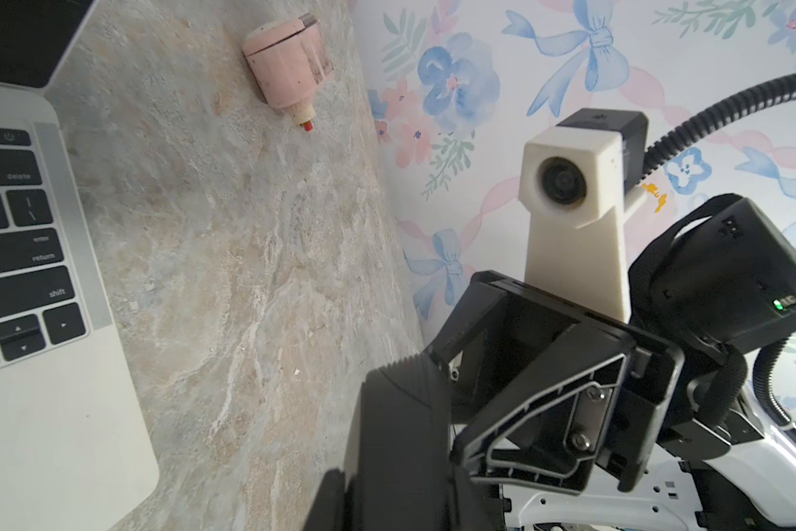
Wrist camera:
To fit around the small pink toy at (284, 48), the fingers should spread 7.9 centimetres.
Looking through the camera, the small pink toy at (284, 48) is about 37.4 centimetres away.
